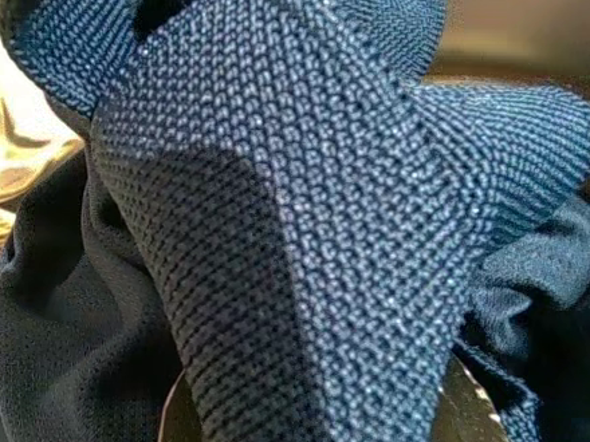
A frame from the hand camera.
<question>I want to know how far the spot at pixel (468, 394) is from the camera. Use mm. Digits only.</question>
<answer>77</answer>
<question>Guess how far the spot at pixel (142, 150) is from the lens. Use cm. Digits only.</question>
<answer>6.9</answer>
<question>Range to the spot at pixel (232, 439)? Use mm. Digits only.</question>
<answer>64</answer>
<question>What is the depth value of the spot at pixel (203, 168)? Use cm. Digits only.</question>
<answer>6.6</answer>
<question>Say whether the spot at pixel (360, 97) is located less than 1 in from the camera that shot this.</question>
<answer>no</answer>
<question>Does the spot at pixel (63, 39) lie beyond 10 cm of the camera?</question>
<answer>no</answer>
